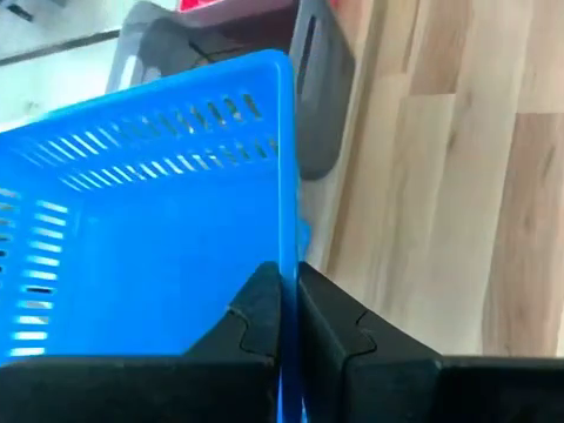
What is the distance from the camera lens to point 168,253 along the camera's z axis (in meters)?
0.169

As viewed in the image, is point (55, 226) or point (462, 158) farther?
point (462, 158)

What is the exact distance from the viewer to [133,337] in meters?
0.164

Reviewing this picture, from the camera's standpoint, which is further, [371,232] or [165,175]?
[371,232]

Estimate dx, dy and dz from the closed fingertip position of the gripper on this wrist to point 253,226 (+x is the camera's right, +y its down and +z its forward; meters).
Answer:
(-0.015, -0.014, 0.051)

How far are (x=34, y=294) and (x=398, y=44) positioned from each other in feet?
1.155

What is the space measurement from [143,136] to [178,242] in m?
0.049

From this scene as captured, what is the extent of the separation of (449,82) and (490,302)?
0.592ft

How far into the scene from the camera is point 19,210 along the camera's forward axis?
0.575 ft

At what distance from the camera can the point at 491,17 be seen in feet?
1.054

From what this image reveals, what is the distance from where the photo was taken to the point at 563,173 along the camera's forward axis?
27.6cm

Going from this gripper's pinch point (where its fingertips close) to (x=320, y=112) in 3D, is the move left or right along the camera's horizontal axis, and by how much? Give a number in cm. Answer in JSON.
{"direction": "right", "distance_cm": 2.4}

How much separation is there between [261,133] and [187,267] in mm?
66

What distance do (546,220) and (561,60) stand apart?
119 millimetres

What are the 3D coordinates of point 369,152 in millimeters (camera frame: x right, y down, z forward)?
(79, -54, 354)

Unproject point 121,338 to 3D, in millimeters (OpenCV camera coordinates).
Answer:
(-72, 57, 165)

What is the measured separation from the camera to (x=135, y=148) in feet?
0.543

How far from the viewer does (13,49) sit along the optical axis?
296.6 centimetres

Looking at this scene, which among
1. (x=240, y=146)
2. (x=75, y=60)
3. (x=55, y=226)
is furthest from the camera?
(x=75, y=60)

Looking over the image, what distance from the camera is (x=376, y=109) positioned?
35.8cm

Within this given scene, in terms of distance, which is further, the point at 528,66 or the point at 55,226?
the point at 528,66

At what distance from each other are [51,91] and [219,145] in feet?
9.595

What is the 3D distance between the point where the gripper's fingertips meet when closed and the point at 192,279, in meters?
0.067

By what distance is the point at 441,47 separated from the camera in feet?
1.110

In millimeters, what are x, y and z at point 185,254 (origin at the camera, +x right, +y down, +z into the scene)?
(-43, 19, 166)

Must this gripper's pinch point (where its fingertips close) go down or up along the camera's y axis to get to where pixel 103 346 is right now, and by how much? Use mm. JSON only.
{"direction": "down", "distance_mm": 41}

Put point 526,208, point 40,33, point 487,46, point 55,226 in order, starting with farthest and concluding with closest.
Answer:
1. point 40,33
2. point 487,46
3. point 526,208
4. point 55,226
